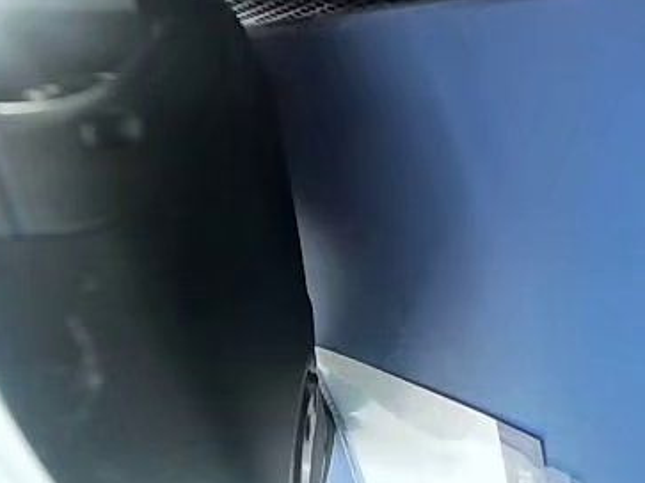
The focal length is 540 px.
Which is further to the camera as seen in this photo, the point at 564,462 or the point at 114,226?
the point at 564,462

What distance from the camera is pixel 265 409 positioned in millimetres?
68

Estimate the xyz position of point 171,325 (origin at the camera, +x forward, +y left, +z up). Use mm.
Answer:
(57, 14, -8)

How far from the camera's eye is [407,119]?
6.0 cm

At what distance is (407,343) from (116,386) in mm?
40

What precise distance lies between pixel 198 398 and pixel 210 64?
0.112ft

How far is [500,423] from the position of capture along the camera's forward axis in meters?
0.078

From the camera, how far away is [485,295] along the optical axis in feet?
0.216

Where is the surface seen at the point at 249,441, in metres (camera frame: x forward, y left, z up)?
(0.067, 0.008, -0.023)

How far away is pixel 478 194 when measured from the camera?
0.058 metres

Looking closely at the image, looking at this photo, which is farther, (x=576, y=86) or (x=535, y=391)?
(x=535, y=391)

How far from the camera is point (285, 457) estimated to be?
0.073 metres

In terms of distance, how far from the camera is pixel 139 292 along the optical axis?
2.13 inches

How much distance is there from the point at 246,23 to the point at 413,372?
0.185 feet

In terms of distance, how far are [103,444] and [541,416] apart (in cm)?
5.3

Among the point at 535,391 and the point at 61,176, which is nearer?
the point at 61,176

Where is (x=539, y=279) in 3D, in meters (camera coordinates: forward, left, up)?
(0.059, -0.024, -0.004)

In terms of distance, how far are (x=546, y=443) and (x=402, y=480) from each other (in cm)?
4.1

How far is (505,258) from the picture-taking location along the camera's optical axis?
6.1cm

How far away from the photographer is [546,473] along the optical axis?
0.251ft

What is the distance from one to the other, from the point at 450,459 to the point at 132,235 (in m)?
0.067
